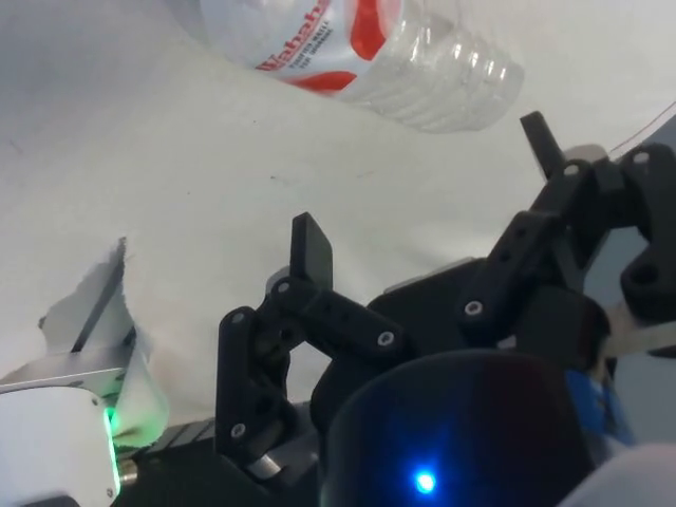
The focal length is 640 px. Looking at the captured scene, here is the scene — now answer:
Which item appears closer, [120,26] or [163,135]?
[120,26]

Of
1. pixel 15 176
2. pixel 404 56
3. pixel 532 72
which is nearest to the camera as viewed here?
pixel 404 56

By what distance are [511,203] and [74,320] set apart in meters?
0.388

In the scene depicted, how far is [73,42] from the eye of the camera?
0.273 m

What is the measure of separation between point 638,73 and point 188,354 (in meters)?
0.454

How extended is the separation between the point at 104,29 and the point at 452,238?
16.04 inches

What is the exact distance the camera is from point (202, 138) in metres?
0.357

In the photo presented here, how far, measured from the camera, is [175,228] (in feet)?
1.389

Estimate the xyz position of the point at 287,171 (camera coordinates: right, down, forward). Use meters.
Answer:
(-0.034, -0.060, 0.416)

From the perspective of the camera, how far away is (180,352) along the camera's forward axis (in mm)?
607

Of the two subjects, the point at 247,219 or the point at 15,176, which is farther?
the point at 247,219

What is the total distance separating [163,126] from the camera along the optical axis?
33.7cm

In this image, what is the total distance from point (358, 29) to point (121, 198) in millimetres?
196

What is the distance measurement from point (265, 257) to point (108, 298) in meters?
0.120

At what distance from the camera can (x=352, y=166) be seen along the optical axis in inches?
17.27

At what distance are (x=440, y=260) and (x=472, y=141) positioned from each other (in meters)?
0.204

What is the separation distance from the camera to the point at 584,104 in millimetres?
488

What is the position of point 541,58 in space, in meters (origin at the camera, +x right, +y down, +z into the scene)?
(0.129, -0.132, 0.414)

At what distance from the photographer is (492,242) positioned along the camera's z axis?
67.0 centimetres

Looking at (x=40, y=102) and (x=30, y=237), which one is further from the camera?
(x=30, y=237)

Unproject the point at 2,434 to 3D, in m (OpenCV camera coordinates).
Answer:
(-0.253, 0.127, 0.485)

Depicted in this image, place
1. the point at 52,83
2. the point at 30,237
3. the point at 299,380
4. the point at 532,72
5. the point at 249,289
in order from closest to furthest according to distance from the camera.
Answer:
the point at 52,83
the point at 30,237
the point at 532,72
the point at 249,289
the point at 299,380

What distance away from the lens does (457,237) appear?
0.619 m
